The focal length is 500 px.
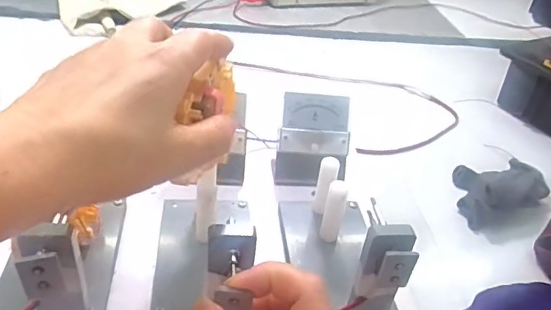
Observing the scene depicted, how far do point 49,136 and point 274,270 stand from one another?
0.121m

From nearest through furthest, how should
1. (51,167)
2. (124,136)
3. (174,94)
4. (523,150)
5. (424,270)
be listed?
(51,167) < (124,136) < (174,94) < (424,270) < (523,150)

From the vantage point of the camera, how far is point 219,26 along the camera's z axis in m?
0.942

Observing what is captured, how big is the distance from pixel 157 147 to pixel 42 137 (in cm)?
5.3

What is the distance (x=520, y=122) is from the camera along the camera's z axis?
74.7 cm

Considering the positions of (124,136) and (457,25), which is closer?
(124,136)

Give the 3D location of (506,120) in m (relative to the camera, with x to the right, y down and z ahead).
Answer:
(0.352, -0.053, 0.752)

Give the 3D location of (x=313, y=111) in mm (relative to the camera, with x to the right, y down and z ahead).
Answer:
(34, -39, 443)

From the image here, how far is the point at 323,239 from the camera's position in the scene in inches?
14.96

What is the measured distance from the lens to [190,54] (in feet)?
0.834

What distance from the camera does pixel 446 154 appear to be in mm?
657

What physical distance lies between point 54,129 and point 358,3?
3.340 feet

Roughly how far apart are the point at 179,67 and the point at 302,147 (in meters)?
0.211

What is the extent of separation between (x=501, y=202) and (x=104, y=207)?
406mm

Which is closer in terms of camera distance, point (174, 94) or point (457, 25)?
point (174, 94)

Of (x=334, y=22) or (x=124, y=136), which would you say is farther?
(x=334, y=22)

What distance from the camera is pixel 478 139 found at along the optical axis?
0.709 meters

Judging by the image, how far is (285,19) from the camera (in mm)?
1011

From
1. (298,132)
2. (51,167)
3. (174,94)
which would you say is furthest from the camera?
(298,132)

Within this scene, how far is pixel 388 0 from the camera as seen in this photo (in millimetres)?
1148

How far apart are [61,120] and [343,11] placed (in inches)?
37.13

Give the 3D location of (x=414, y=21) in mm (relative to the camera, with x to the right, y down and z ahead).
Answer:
(304, -292, 1093)

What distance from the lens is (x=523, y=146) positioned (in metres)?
0.706
